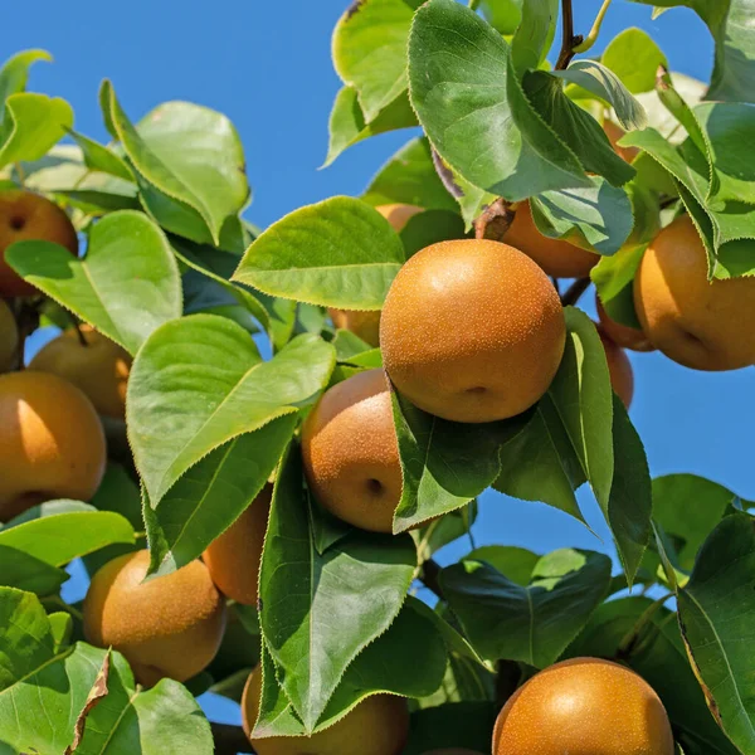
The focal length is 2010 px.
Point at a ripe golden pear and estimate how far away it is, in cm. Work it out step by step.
Pixel: (472, 331)
Edges: (394, 279), (550, 383)
Span in the image = √((550 - 394)² + (383 - 279)²) = 187 px
Actual span ≈ 7.7 cm
Depth = focal length · actual span / span in the image = 2010 · 7.7 / 187 = 82.8 cm
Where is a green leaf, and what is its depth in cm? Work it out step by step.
Pixel: (325, 597)
Edges: (295, 446), (312, 730)
Span in the image = √((312 - 295)² + (730 - 446)²) = 285 px
Actual span ≈ 12.2 cm
Depth = focal length · actual span / span in the image = 2010 · 12.2 / 285 = 86.0 cm
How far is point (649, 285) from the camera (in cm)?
92.9
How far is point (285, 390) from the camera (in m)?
0.893
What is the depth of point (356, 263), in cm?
92.1
